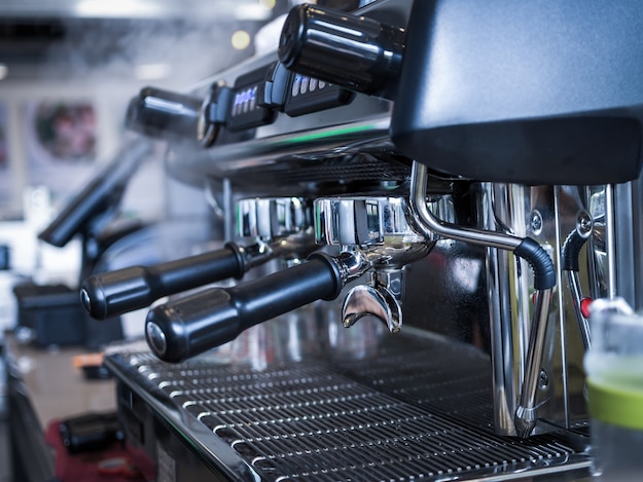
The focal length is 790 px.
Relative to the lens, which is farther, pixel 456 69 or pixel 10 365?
pixel 10 365

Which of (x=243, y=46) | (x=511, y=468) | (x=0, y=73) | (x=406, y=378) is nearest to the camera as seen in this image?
(x=511, y=468)

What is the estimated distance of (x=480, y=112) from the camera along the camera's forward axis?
0.40 m

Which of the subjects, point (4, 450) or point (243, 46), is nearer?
point (243, 46)

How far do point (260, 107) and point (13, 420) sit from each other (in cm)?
121

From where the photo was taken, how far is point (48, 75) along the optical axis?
5263 mm

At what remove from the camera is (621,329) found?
354 millimetres

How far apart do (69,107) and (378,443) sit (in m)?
5.22

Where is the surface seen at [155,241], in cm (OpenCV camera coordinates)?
(-33, 0, 159)

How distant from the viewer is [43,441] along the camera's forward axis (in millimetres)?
1058

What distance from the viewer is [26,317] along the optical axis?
1561mm

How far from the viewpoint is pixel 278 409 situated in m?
0.68

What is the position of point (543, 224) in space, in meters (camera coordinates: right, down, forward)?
(0.15, -0.01, 0.52)

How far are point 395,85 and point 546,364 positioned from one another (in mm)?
220

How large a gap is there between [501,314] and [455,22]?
8.2 inches

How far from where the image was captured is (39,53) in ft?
15.2

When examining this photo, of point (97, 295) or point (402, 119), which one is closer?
point (402, 119)

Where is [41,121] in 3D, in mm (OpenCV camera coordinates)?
(-1885, -804, 5322)

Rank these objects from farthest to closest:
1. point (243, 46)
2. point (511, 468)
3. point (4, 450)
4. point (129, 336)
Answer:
point (4, 450)
point (129, 336)
point (243, 46)
point (511, 468)

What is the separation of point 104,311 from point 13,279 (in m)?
3.34

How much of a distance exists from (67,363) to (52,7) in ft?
5.77

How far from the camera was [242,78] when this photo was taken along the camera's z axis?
0.73m

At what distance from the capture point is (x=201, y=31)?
182 centimetres
